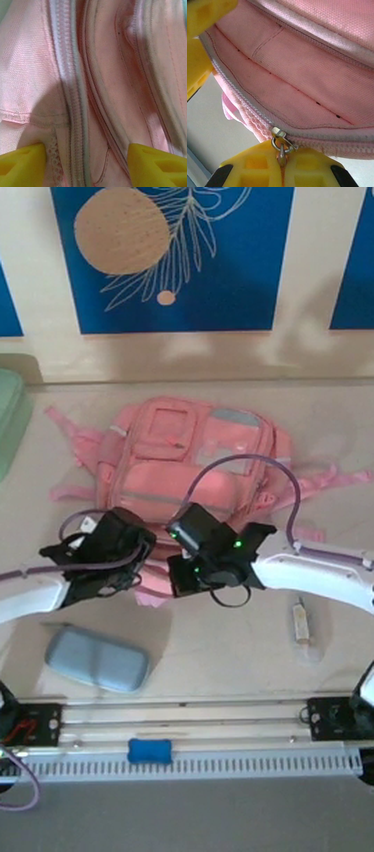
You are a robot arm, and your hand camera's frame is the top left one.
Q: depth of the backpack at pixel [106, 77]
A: 11.7cm
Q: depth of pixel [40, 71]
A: 7.8cm
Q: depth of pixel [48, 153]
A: 8.6cm
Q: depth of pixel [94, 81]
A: 10.8cm
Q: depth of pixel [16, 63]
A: 8.0cm
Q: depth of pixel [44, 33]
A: 7.2cm
